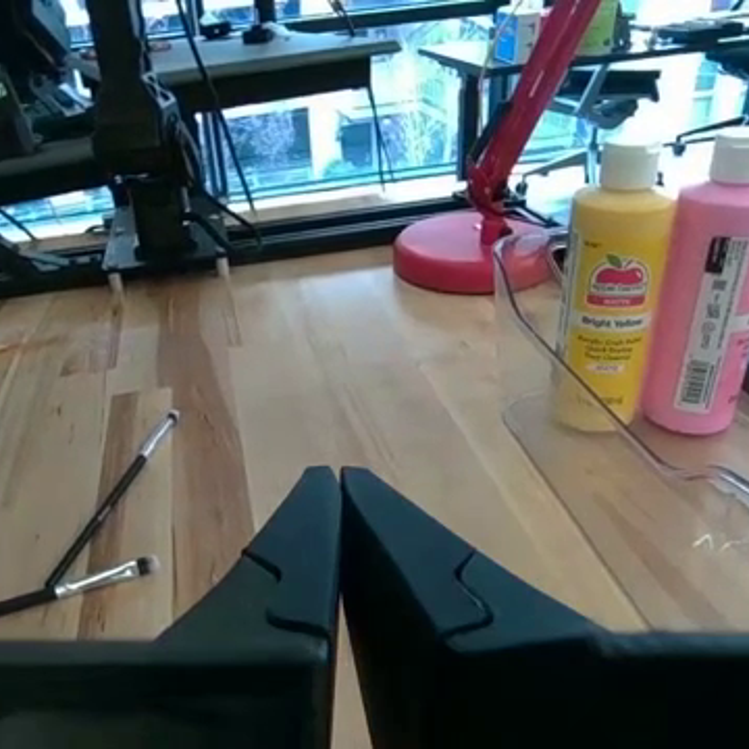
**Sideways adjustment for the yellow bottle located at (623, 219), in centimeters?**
right: 15.9 cm

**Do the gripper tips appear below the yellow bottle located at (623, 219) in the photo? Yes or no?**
yes

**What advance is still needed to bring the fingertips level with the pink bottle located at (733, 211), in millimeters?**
236 mm

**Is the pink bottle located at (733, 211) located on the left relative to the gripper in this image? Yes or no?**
no

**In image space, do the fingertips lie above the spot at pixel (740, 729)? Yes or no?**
yes

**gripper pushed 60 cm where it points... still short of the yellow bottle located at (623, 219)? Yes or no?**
no

